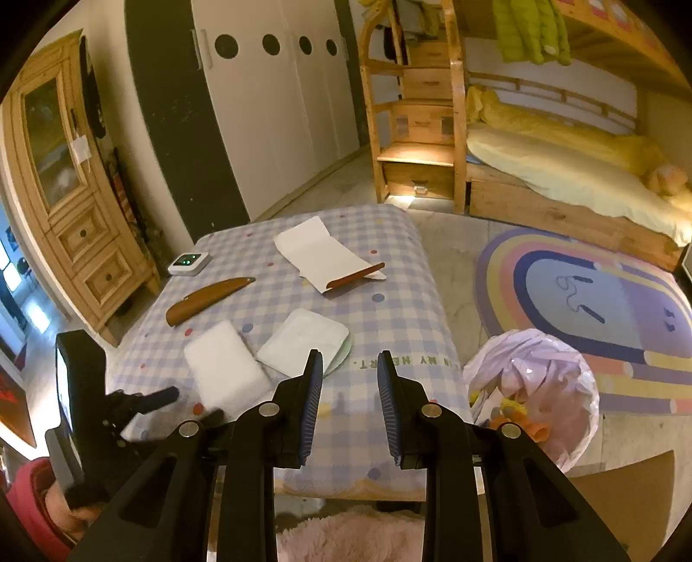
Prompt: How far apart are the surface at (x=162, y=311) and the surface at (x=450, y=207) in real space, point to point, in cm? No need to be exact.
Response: 140 cm

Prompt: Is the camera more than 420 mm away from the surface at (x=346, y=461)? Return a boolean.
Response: false

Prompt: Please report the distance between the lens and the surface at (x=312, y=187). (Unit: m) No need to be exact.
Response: 1.85 m

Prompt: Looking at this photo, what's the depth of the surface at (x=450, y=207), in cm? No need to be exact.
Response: 134 cm

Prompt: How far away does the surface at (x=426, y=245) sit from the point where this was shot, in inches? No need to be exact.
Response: 44 in

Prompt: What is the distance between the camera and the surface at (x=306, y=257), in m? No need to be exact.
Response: 0.40 m

